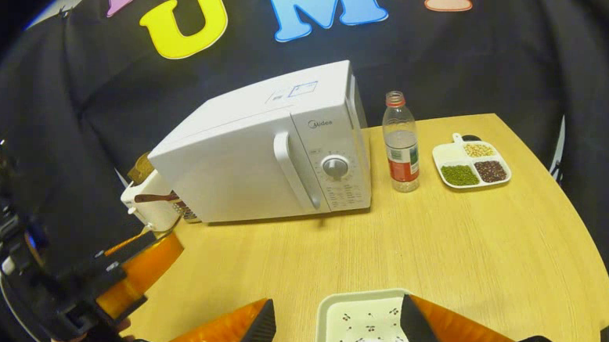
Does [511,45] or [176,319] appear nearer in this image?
[176,319]

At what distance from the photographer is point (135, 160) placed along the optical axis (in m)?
0.89

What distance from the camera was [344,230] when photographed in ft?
1.45

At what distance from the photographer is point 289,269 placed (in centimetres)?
40.6

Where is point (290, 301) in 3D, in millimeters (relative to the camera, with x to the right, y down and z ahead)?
(-29, 235, 352)

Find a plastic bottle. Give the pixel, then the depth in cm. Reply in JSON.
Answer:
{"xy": [401, 143], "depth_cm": 40.1}

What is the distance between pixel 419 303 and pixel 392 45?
73.7 cm

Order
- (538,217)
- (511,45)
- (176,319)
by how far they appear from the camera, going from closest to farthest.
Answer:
(538,217), (176,319), (511,45)

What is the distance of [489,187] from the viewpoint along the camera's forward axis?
1.285 ft

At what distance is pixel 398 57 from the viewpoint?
24.97 inches

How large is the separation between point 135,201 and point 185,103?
1.485ft

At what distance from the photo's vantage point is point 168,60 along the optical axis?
2.317 feet

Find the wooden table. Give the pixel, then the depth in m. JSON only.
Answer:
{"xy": [497, 249], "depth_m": 0.288}

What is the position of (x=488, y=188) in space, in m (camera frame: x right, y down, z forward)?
(0.354, 0.027, 0.392)

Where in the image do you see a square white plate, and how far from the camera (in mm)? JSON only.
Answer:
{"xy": [364, 330], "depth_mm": 273}

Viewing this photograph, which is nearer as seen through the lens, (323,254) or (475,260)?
(475,260)

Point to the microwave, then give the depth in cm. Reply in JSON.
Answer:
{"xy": [256, 156], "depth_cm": 41.3}

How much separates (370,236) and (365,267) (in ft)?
0.22

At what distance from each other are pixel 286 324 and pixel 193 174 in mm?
355

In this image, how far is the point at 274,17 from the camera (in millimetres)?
614

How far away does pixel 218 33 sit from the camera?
2.134 feet
